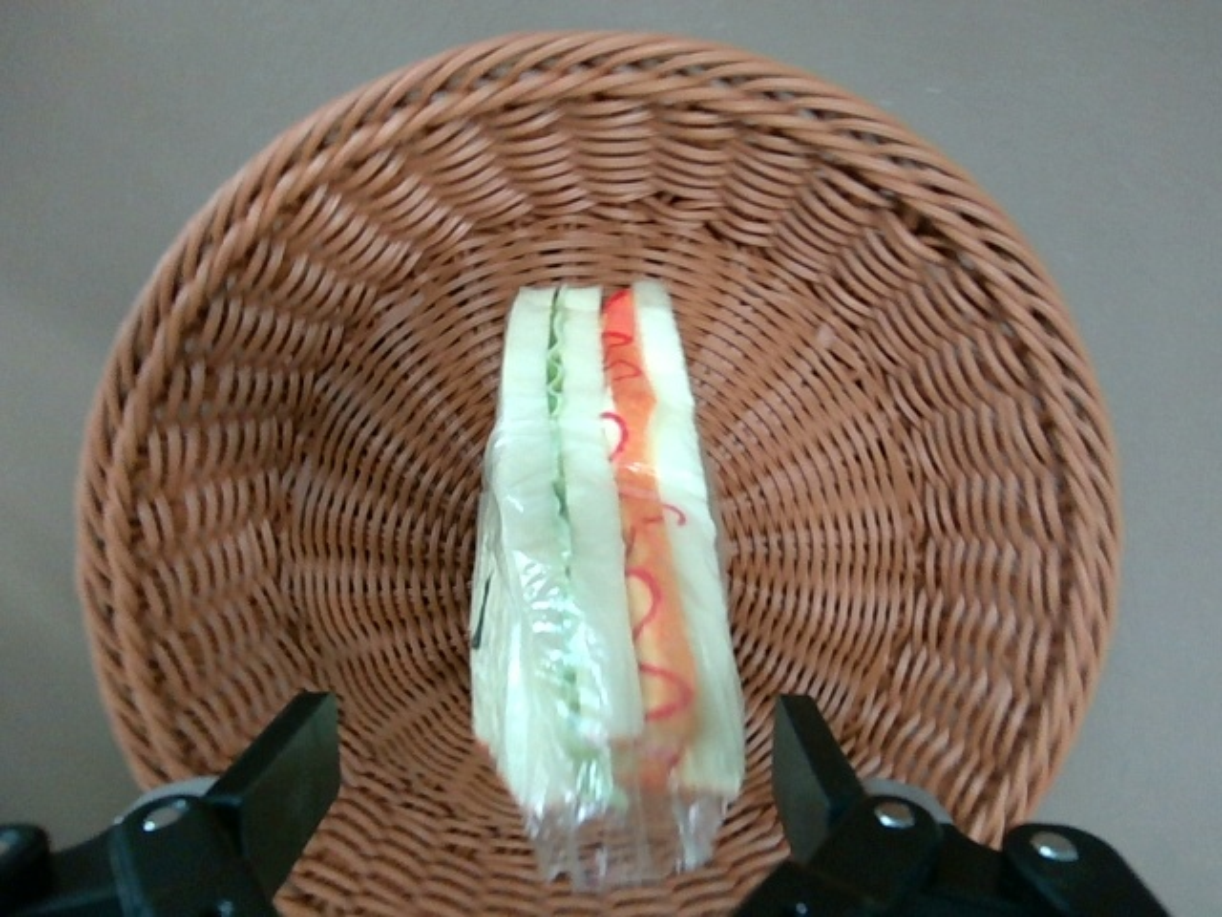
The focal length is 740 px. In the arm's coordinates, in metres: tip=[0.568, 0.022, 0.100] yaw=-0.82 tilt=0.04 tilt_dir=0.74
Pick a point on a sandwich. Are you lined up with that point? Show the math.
Sandwich: pixel (602, 575)
Going straight down, the gripper lands at: (561, 705)
Gap right in the picture ≈ 0.010 m
Gap up in the picture ≈ 0.031 m
Picture right, in the arm's axes = (cos(yaw), sin(yaw)) = (cos(-0.82), sin(-0.82)) = (0.682, -0.731)
Picture up, in the arm's axes = (-sin(yaw), cos(yaw)) = (0.731, 0.682)
Move = gap right × picture right + gap up × picture up = 0.010 × (0.682, -0.731) + 0.031 × (0.731, 0.682) = (0.029, 0.014) m
Target = tip + move = (0.568, 0.022) + (0.029, 0.014) = (0.597, 0.036) m
Distance to move = √(0.029² + 0.014²) = 0.032 m
Lined up (within 0.02 m)? 0.032 ≥ 0.02, so no
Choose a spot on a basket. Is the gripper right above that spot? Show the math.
Basket: pixel (251, 480)
Going straight down, the gripper lands at: (561, 705)
Gap right in the picture ≈ -0.105 m
Gap up in the picture ≈ 0.040 m
Picture right, in the arm's axes = (cos(yaw), sin(yaw)) = (cos(-0.82), sin(-0.82)) = (0.682, -0.731)
Picture up, in the arm's axes = (-sin(yaw), cos(yaw)) = (0.731, 0.682)
Move = gap right × picture right + gap up × picture up = -0.105 × (0.682, -0.731) + 0.040 × (0.731, 0.682) = (-0.042, 0.104) m
Target = tip + move = (0.568, 0.022) + (-0.042, 0.104) = (0.526, 0.126) m
Distance to move = √((-0.042)² + 0.104²) = 0.112 m
Lined up (within 0.02 m)? 0.112 ≥ 0.02, so no
